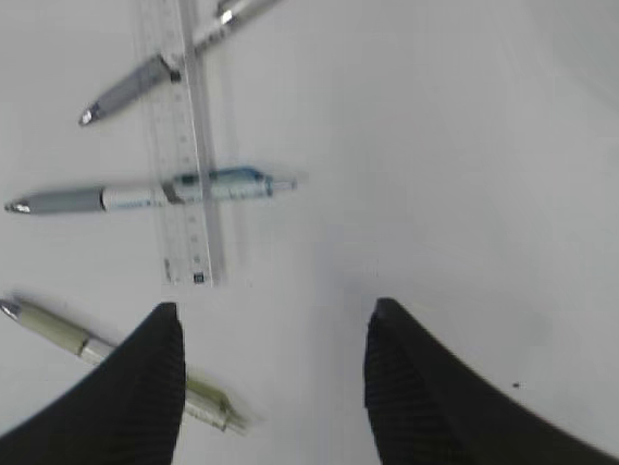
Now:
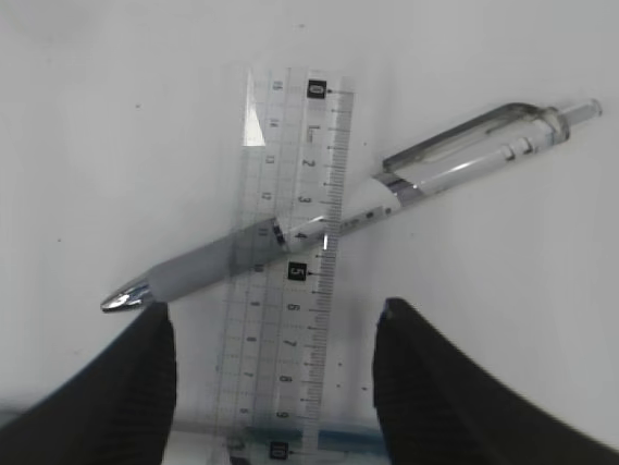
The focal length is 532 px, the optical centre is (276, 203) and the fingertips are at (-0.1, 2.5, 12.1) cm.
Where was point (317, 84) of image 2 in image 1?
out of view
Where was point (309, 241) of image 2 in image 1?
[177, 60]
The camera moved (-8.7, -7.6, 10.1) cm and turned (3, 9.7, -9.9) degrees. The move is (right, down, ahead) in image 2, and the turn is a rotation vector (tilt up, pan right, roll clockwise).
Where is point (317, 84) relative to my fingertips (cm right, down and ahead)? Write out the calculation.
Same point in image 1: out of view, so can't triangulate
Estimated depth ≈ 14.7 cm
Right of the camera = (x − centre x) × depth / focal length = (317 − 276) × 14.7 / 532 = 1.1 cm
Down from the camera = (y − centre y) × depth / focal length = (84 − 203) × 14.7 / 532 = -3.3 cm
Offset = (right, down, depth) − fingertips = (1.1, -3.3, 14.7) − (-0.1, 2.5, 12.1) = (1.2, -5.8, 2.6) cm
Between the fingers? no
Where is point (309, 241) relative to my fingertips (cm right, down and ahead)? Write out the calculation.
Same point in image 1: (177, 60)
Lens distortion: small
Corrected for the turn = (177, 60) rotated by (-3, -9.7, 9.9) degrees = (107, 61)
Parallax in x = 107 − 309 = -202 px
Pixels from centre = 107 − 276 = -169 px
Depth = (focal length × move right − pixels from centre × move ahead) / parallax = (532 × (-8.7) − (-169) × 10.1) / (-202) = (-4628.4 − (-1706.9)) / (-202) = -2921.5 / (-202) = 14.5 cm
Right of the camera = (x − centre x) × depth / focal length = (309 − 276) × 14.5 / 532 = 0.9 cm
Down from the camera = (y − centre y) × depth / focal length = (241 − 203) × 14.5 / 532 = 1.0 cm
Offset = (right, down, depth) − fingertips = (0.9, 1.0, 14.5) − (-0.1, 2.5, 12.1) = (1.0, -1.5, 2.4) cm
Between the fingers? no
